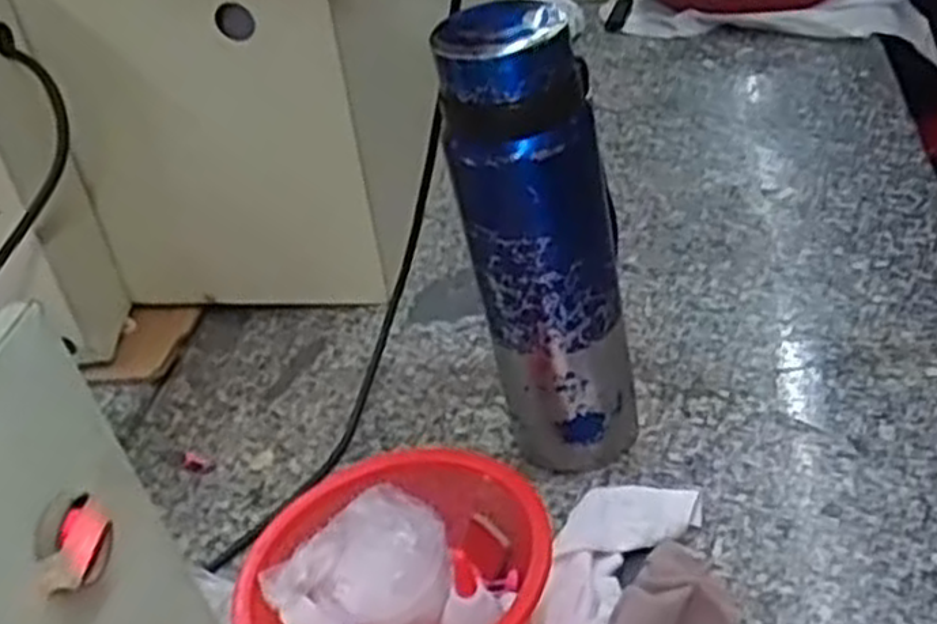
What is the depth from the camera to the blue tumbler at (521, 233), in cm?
57.5
